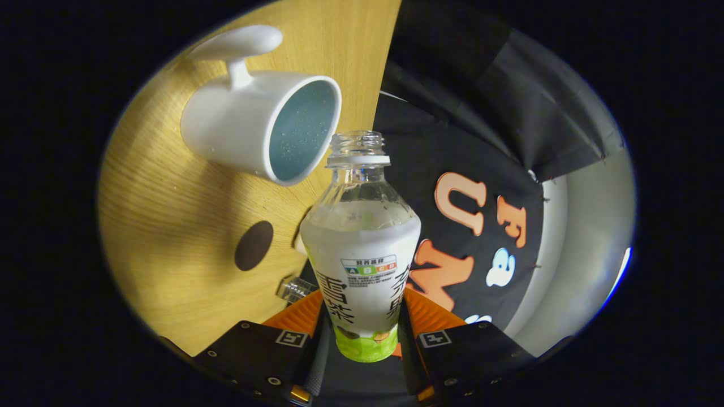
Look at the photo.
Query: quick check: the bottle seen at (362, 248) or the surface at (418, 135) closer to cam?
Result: bottle seen at (362, 248)
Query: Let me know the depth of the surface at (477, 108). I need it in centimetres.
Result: 68.9
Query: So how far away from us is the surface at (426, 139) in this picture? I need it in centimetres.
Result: 81.7
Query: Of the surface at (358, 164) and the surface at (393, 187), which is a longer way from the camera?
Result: surface at (393, 187)
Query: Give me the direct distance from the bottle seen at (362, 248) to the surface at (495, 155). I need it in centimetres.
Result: 121.1
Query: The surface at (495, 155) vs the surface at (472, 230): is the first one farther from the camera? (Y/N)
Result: Y
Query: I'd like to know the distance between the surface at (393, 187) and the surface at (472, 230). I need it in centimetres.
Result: 41.1
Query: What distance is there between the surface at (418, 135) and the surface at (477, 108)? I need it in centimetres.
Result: 39.4
